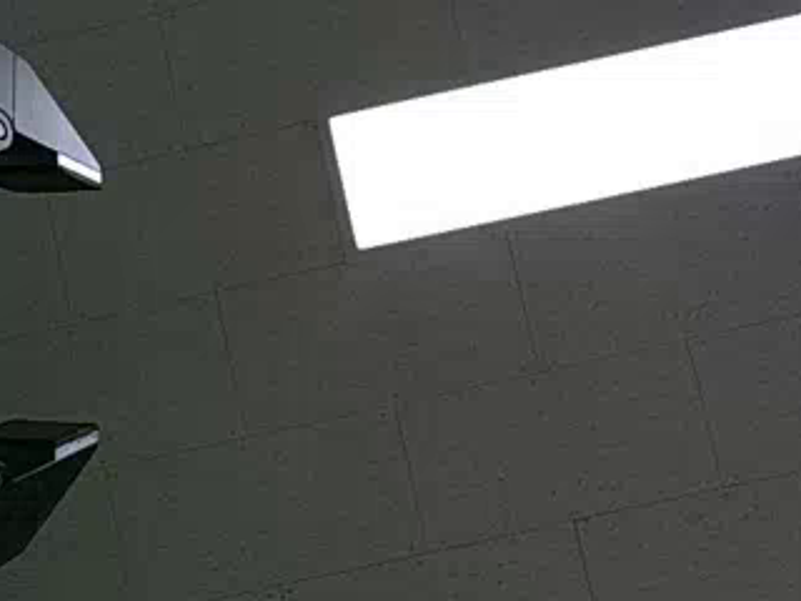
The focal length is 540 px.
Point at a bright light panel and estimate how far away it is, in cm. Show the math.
Location: (599, 126)
Endpoints: (592, 61), (621, 193)
Span in the image = √((621 - 592)² + (193 - 61)²) = 135 px
Physical span ≈ 27.8 cm
Distance from the camera = focal length · physical span / span in the image = 540 · 27.8 / 135 = 111.2 cm
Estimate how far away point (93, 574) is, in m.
1.062
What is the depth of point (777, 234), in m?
1.067
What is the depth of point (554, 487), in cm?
105.3
